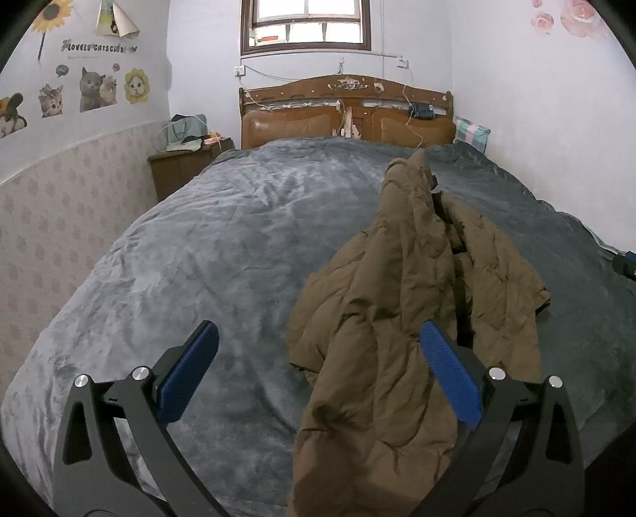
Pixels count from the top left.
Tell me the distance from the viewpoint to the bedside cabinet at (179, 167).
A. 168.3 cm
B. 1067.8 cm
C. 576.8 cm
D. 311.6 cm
A.
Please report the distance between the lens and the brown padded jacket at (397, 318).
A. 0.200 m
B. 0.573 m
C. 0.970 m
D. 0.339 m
A.
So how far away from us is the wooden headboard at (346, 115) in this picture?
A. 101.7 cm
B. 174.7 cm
B.
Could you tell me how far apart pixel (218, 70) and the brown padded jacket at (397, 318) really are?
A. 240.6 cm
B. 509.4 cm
A.
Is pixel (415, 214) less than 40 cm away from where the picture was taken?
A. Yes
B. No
A.
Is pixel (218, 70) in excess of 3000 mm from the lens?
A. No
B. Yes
A.
